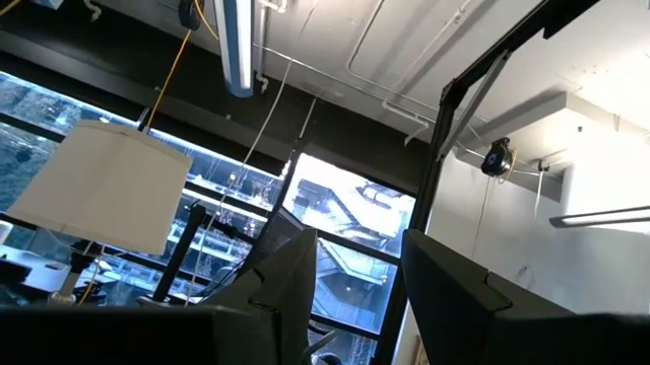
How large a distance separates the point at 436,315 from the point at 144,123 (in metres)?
3.92

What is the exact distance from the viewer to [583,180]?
129.61 inches

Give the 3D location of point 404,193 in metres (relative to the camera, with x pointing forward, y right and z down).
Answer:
(3.941, 0.916, 0.086)

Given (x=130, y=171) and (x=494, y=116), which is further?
(x=494, y=116)

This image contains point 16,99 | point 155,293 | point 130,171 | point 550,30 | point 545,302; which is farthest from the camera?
point 16,99

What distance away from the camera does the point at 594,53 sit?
2.33 m

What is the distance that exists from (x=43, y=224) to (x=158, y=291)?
868mm

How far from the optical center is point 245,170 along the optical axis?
11.864 ft

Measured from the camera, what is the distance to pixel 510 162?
3419mm

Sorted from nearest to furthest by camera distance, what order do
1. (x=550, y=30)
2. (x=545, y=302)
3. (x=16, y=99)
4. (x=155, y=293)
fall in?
(x=545, y=302)
(x=550, y=30)
(x=155, y=293)
(x=16, y=99)

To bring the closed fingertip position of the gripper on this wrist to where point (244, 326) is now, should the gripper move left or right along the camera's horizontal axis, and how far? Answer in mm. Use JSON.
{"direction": "left", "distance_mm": 21}

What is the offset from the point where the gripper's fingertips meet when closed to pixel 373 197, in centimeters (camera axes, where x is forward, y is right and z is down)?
(375.4, 51.8, 11.3)

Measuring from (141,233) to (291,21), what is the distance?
2851mm

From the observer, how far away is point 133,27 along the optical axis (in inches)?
135.53

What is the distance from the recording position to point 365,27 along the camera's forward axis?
2759 mm

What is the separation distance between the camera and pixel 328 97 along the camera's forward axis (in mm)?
3898

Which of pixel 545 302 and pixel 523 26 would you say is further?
pixel 523 26

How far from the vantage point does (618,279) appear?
2882mm

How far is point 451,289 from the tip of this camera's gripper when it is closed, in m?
0.04

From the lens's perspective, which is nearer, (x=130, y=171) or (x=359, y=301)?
(x=130, y=171)

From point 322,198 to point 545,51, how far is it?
2.43m

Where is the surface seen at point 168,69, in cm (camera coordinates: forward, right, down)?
(344.7, -168.9, -123.1)

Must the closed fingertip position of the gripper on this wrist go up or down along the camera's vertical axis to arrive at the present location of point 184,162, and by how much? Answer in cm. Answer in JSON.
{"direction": "up", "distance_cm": 6.8}

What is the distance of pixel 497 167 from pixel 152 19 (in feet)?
12.79

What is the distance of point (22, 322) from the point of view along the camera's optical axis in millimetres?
35

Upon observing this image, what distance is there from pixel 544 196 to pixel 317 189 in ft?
8.19

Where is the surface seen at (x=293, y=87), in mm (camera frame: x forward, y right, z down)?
(3854, -412, -1153)
